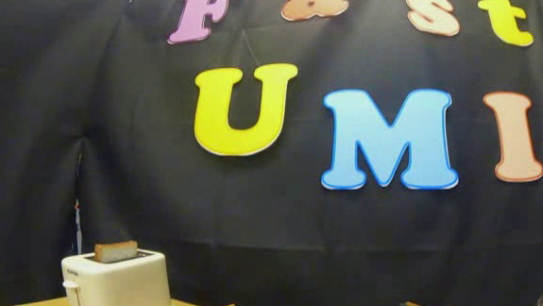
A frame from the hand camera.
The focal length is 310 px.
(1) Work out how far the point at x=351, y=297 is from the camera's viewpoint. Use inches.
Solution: About 24.6 inches from the camera.
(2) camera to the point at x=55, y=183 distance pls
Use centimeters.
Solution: Roughly 83.8 centimeters.
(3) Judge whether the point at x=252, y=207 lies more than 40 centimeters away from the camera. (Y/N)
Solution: Y
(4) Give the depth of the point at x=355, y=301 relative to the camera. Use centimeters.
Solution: About 62.0 centimeters.
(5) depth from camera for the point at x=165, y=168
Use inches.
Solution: I'd estimate 33.4 inches.
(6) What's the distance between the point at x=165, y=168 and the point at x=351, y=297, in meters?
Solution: It comes to 0.628 meters.
